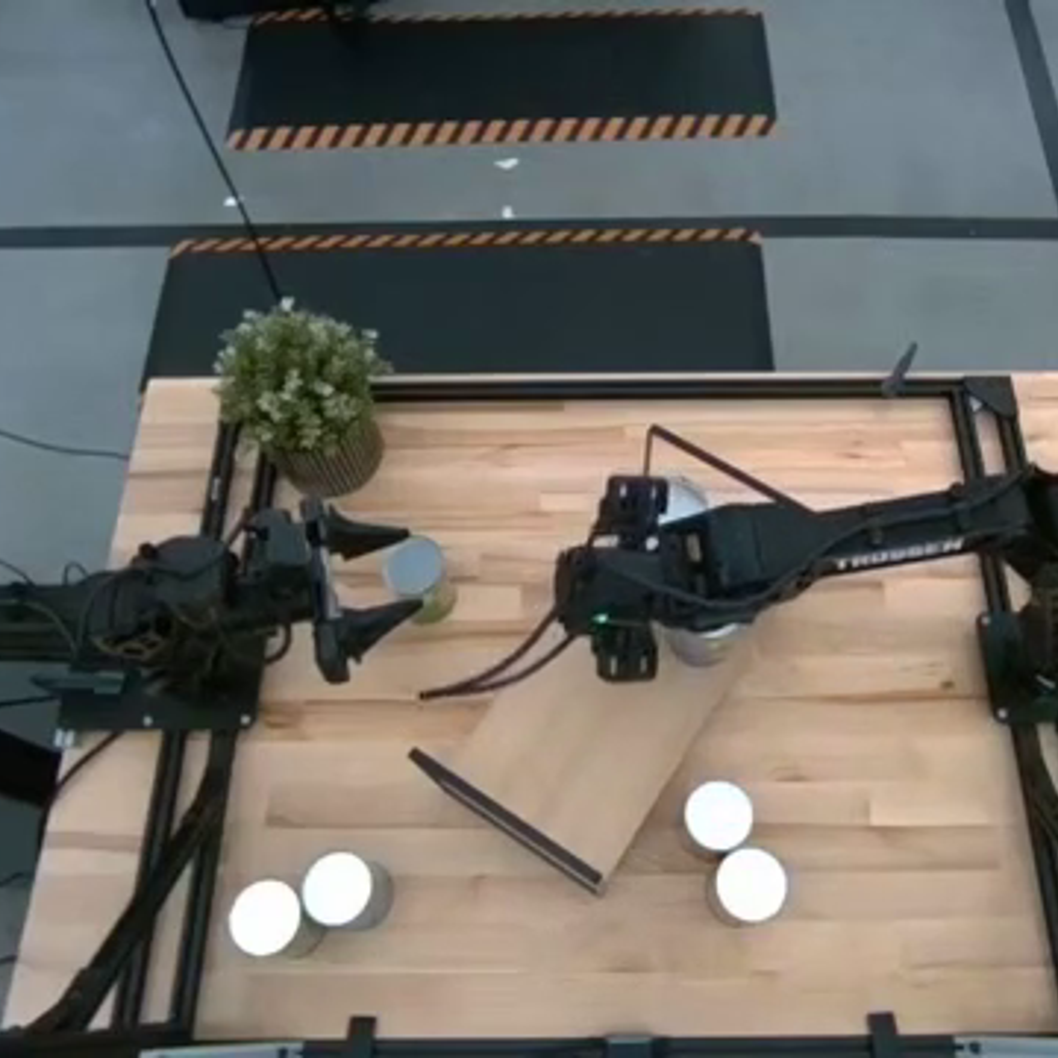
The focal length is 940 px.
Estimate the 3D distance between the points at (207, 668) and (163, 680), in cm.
4.0
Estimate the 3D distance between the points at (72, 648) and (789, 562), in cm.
68.4
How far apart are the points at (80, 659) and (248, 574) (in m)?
0.21
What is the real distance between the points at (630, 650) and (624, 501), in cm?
13.1
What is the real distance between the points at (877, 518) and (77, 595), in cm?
68.2
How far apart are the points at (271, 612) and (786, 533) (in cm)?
46.7
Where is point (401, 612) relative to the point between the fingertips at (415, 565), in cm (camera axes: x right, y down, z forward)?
-0.7, 4.1, -3.3
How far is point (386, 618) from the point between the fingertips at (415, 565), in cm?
6.3
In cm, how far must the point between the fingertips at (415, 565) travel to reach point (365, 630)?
7.7
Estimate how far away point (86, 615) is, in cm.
81.7
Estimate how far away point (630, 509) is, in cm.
80.8
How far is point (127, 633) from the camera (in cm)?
81.2
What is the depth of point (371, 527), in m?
0.90
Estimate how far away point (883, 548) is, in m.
0.66
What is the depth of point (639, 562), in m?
0.69
